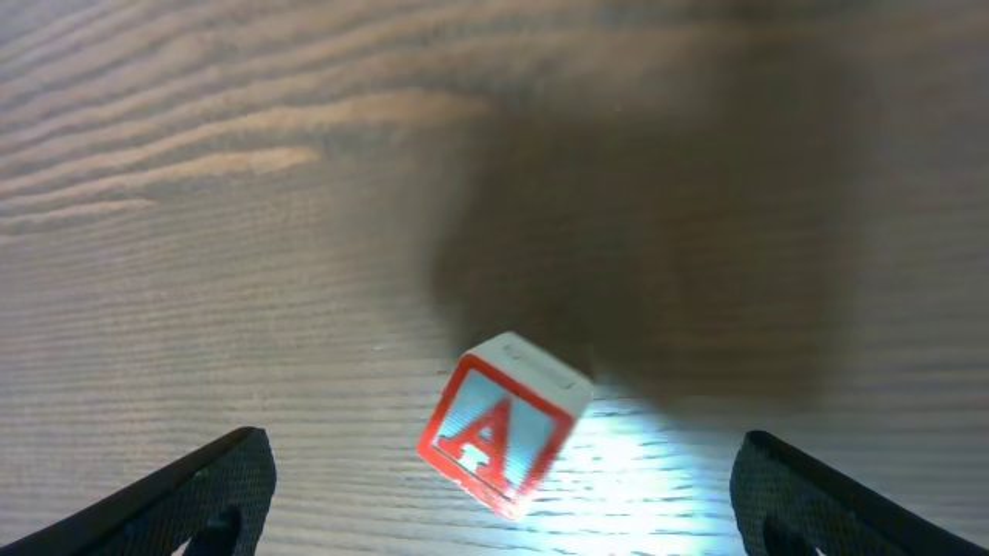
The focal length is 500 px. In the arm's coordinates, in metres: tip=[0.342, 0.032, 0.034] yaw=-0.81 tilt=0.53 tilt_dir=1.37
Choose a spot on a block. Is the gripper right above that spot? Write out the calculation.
Block: pixel (502, 440)
Spot straight below the gripper: (516, 432)
Error right in the image ≈ -0.003 m
Error up in the image ≈ -0.002 m
Image right, in the arm's axes = (cos(yaw), sin(yaw)) = (cos(-0.81), sin(-0.81)) = (0.689, -0.724)
Image up, in the arm's axes = (-sin(yaw), cos(yaw)) = (0.724, 0.689)
Move = error right × image right + error up × image up = -0.003 × (0.689, -0.724) + (-0.002) × (0.724, 0.689) = (-0.004, 0.001) m
Goal = tip + move = (0.342, 0.032) + (-0.004, 0.001) = (0.338, 0.033) m
Distance to move = √((-0.004)² + 0.001²) = 0.004 m
Lined up (within 0.02 m)? 0.004 < 0.02, so yes
